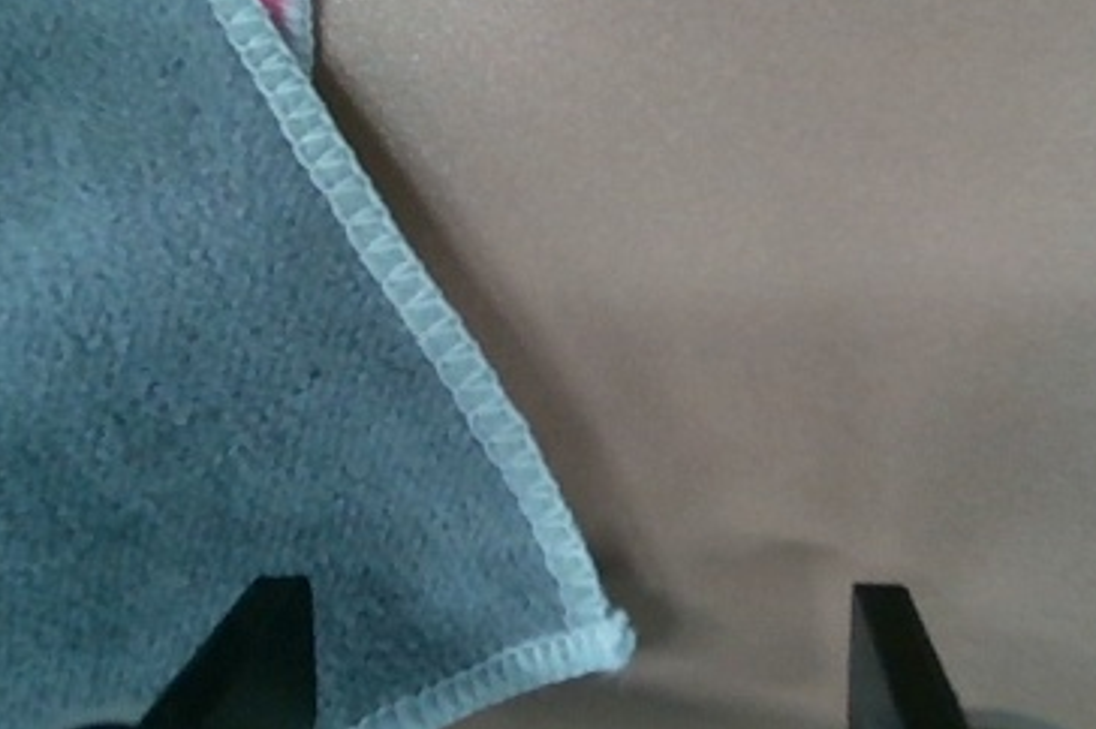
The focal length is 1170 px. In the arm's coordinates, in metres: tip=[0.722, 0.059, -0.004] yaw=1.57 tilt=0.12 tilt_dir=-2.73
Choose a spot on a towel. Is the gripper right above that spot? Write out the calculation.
Towel: at (1, 323)
Spot straight below the gripper: (590, 630)
Gap right in the picture ≈ -0.076 m
Gap up in the picture ≈ 0.046 m
Picture right, in the arm's axes = (cos(yaw), sin(yaw)) = (cos(1.57), sin(1.57)) = (0.001, 1.000)
Picture up, in the arm's axes = (-sin(yaw), cos(yaw)) = (-1.000, 0.001)
Move = gap right × picture right + gap up × picture up = -0.076 × (0.001, 1.000) + 0.046 × (-1.000, 0.001) = (-0.046, -0.076) m
New position = tip + move = (0.722, 0.059) + (-0.046, -0.076) = (0.676, -0.017) m
Length of the move = √((-0.046)² + (-0.076)²) = 0.089 m
Lined up (within 0.02 m)? 0.089 ≥ 0.02, so no
